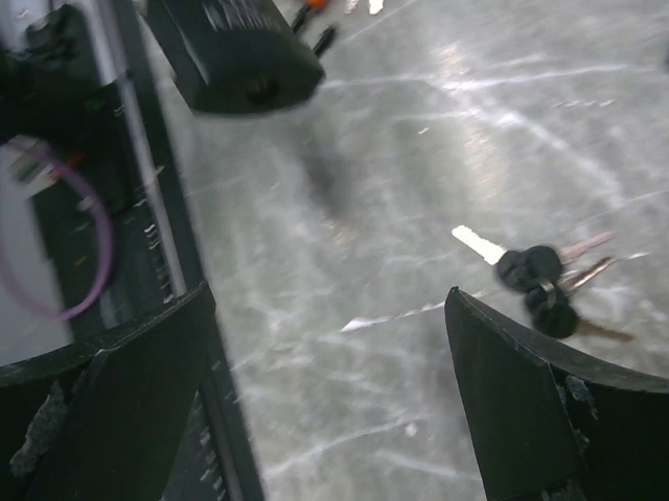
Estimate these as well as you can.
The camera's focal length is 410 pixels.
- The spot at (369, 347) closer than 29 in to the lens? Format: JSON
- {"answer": true}
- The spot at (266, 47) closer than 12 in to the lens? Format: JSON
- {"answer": true}
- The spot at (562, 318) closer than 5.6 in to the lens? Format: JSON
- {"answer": false}
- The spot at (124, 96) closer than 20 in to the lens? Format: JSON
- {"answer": true}
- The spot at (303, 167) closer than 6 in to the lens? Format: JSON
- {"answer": false}
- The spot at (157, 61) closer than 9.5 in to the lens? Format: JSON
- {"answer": false}
